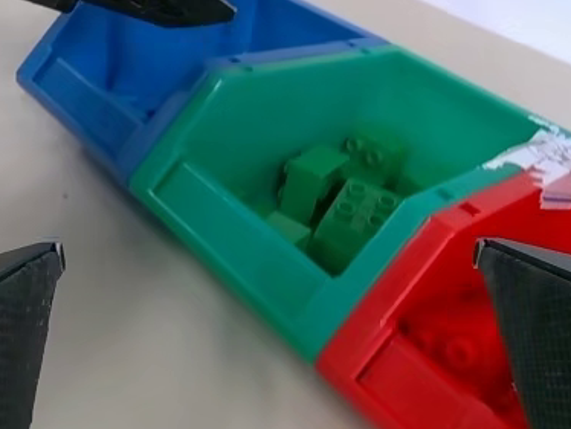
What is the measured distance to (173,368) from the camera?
0.227 metres

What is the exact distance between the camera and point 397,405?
20.4 cm

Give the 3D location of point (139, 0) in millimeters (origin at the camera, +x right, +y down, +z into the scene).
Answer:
(-63, -92, 255)

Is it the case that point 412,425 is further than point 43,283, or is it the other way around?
point 412,425

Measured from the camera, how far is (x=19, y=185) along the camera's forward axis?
299mm

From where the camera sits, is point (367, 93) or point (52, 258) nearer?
point (52, 258)

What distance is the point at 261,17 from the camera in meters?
0.409

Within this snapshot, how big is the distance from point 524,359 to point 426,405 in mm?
117

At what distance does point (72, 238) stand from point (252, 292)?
98 mm

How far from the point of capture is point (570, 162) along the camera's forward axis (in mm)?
273

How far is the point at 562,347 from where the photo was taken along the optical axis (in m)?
0.080

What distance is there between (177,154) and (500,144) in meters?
0.166

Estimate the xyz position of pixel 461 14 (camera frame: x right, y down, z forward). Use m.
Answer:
(0.222, -0.254, 0.778)

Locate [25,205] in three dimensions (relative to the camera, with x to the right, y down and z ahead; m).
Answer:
(-0.128, -0.005, 0.288)

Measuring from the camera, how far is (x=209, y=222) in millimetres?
248

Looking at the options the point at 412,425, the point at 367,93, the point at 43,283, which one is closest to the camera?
the point at 43,283

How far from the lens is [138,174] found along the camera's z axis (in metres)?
0.266

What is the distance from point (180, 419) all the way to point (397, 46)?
24.4cm

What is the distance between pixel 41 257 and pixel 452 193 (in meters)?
0.171

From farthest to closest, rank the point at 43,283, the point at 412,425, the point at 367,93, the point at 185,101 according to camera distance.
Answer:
the point at 367,93 → the point at 185,101 → the point at 412,425 → the point at 43,283

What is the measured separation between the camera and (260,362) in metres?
0.238

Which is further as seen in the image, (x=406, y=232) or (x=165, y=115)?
(x=165, y=115)

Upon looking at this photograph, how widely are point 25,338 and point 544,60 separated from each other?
711 millimetres
